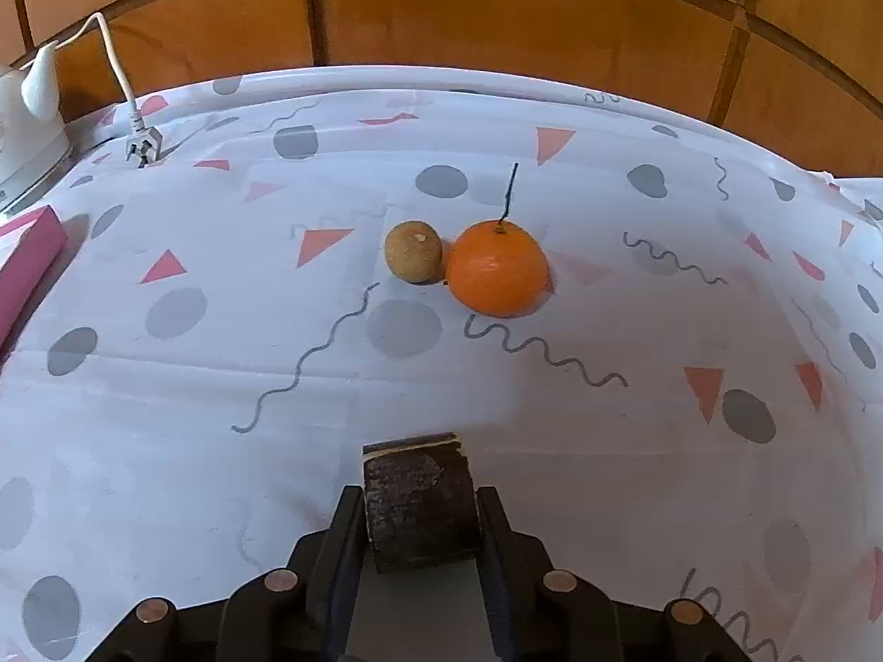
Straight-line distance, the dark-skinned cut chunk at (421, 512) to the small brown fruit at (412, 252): 0.114 meters.
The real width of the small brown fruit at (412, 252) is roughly 0.026 meters.
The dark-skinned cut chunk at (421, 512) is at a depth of 0.098 meters.
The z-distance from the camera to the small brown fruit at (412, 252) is 0.174 meters.
